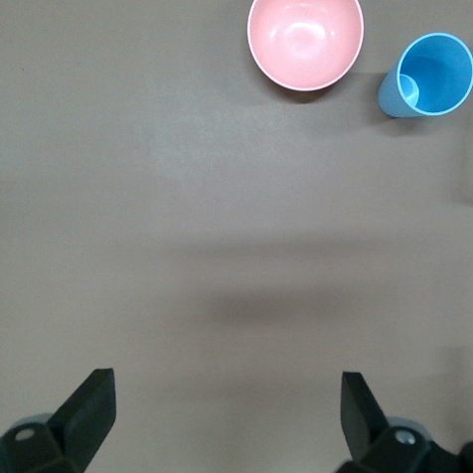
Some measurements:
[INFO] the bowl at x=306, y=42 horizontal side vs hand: right
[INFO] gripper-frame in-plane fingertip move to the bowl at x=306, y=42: right by 76 mm / up by 269 mm
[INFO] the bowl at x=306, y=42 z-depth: 479 mm
